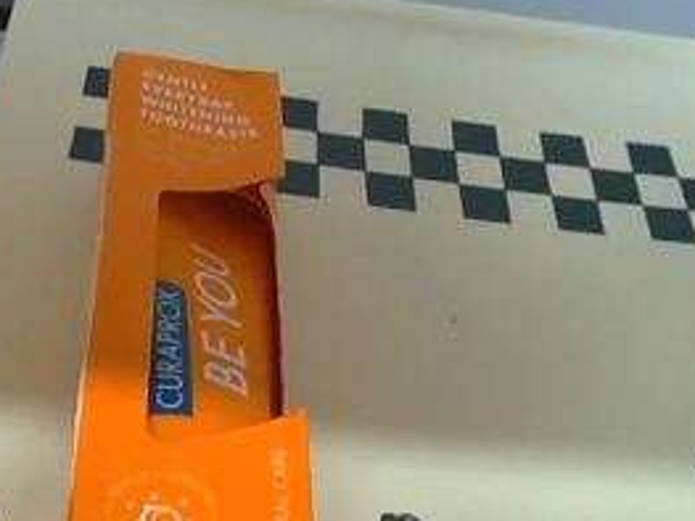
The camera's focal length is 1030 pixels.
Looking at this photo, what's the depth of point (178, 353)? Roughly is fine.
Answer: approx. 17 cm
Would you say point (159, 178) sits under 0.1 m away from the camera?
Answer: no
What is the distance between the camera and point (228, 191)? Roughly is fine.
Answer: approx. 21 cm
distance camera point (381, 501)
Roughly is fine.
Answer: approx. 20 cm
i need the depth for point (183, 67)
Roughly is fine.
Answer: approx. 23 cm
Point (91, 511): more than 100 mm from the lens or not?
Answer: yes
